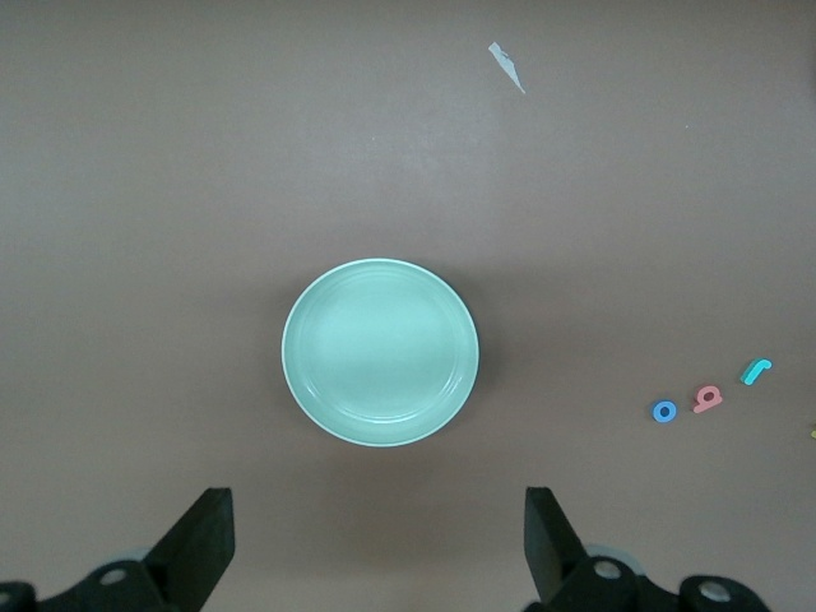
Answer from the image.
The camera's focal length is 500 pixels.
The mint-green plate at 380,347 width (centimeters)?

Best guess: 19.7 cm.

